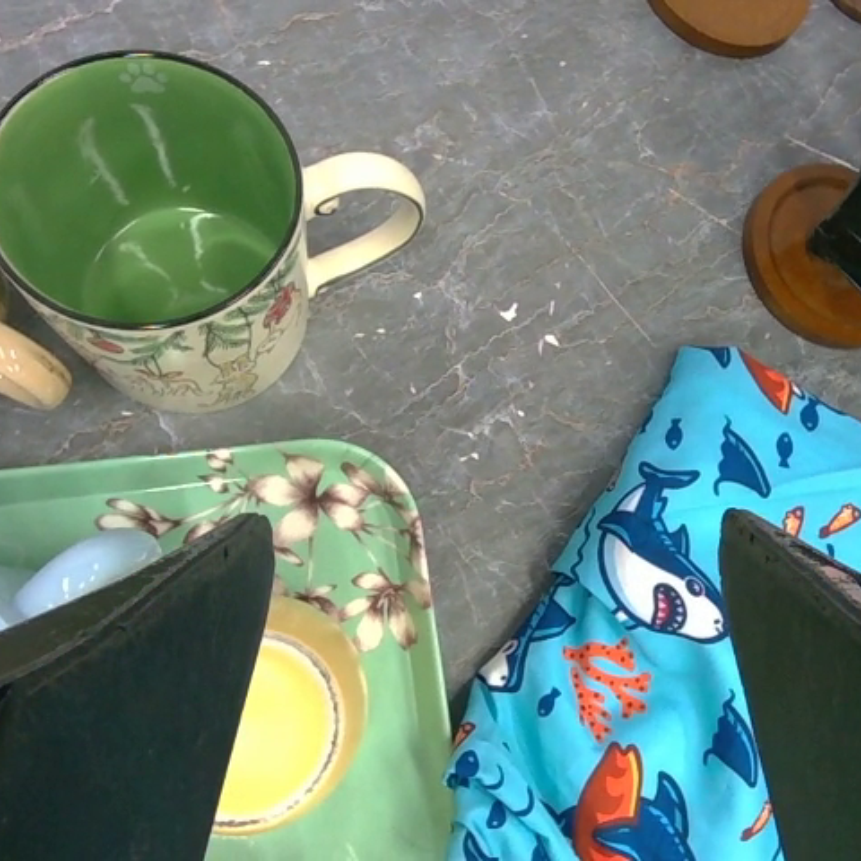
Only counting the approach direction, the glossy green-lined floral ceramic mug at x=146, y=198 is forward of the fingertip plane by 8 inches.
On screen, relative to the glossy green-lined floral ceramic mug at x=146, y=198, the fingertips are lower.
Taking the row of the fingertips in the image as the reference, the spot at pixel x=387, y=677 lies below it.
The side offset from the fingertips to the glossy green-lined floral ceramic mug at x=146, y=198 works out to 6 inches left.
